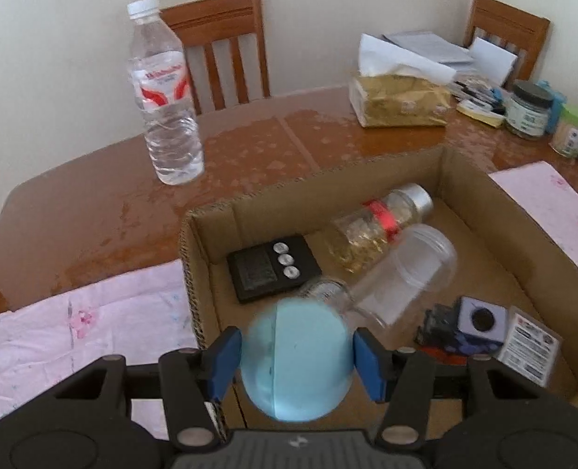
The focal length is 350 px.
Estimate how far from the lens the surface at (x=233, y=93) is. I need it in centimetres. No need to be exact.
Approximately 108 centimetres
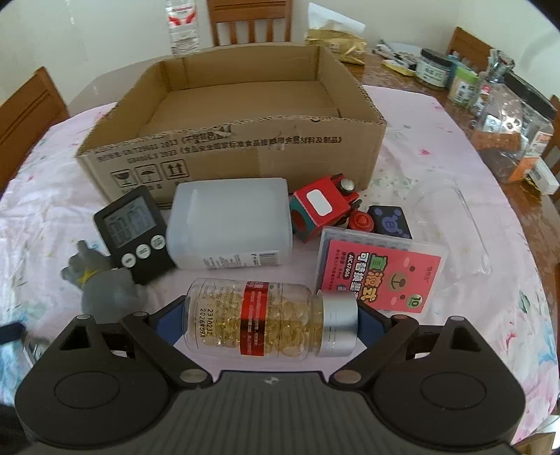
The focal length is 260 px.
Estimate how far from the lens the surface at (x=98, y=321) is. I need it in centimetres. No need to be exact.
Approximately 13 centimetres
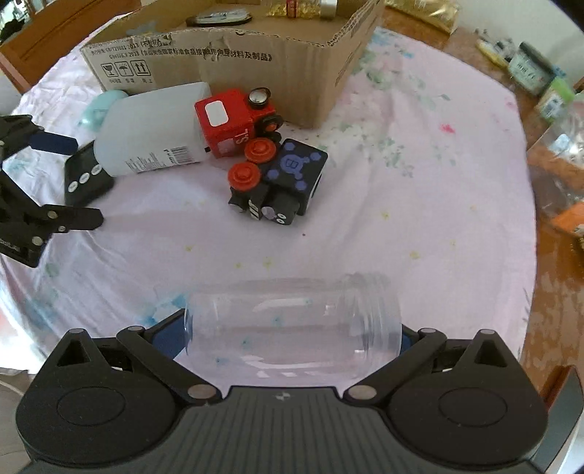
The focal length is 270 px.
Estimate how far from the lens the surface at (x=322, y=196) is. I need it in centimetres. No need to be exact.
Approximately 17 centimetres
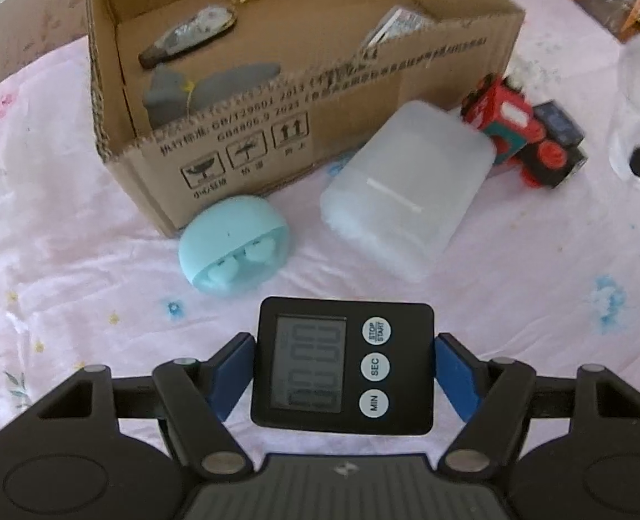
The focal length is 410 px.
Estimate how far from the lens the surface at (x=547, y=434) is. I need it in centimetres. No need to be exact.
Approximately 17 centimetres
